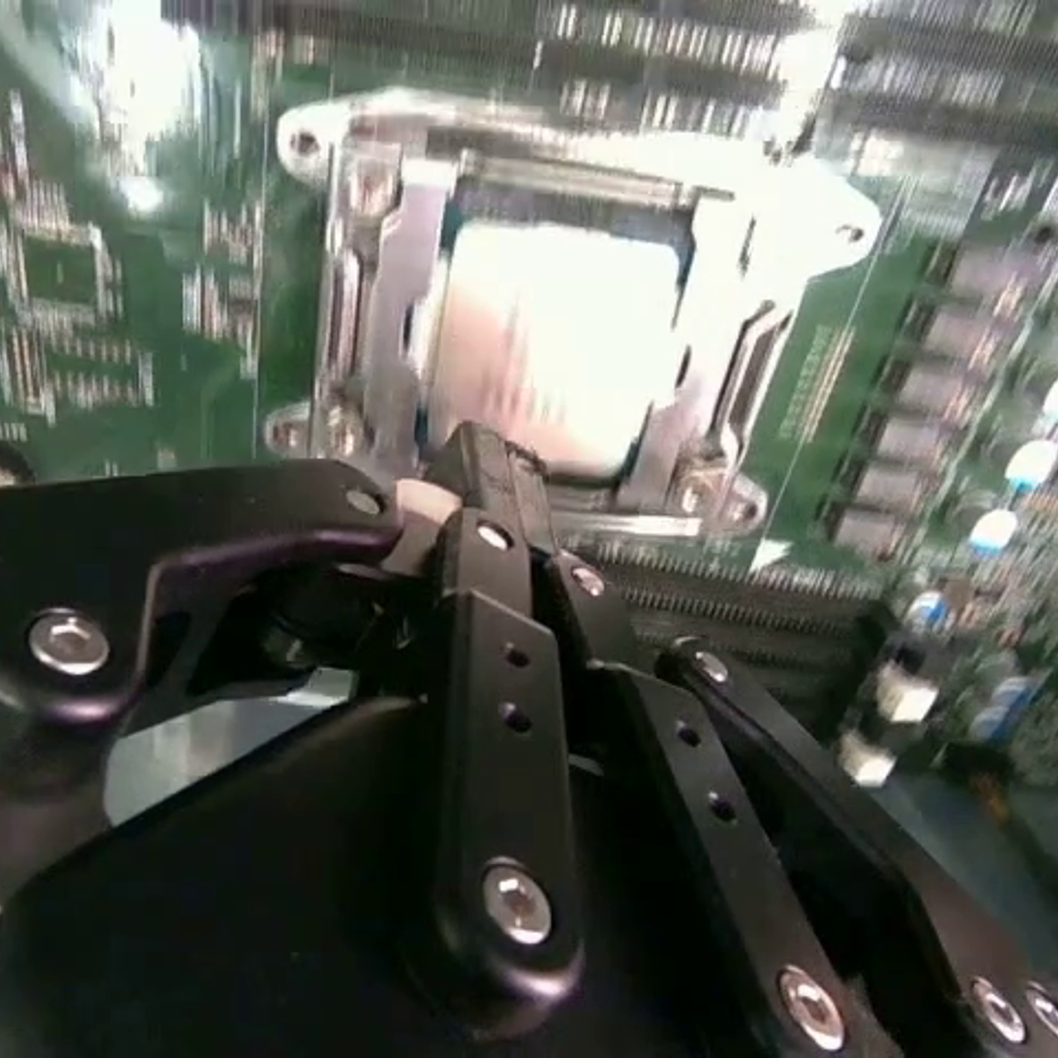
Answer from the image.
the cpu measured width: 48mm
